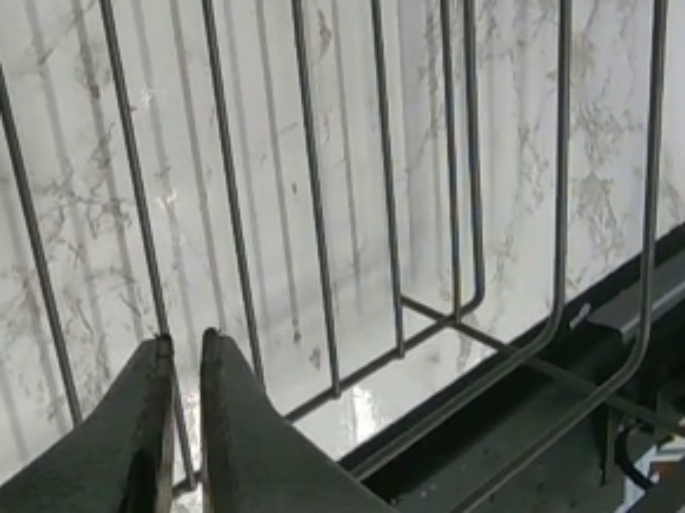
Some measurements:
The camera's distance to the spot at 521,330 comes out to 42.6 cm.
The distance from the camera to the spot at 526,137 is 38.6 cm.
Of the spot at 109,314 and the spot at 632,88, the camera is farther from the spot at 632,88.
Relative to the camera, the spot at 448,474 sits at a depth of 40.5 cm.
Measured from the camera, the spot at 537,490 is 46.4 cm away.
The z-distance from the camera to the spot at 74,250 is 24.0 cm.
The distance of the spot at 537,490 from the spot at 74,250 is about 30.0 cm.
A straight line from the spot at 448,474 to the spot at 526,137 would be 14.5 cm long.
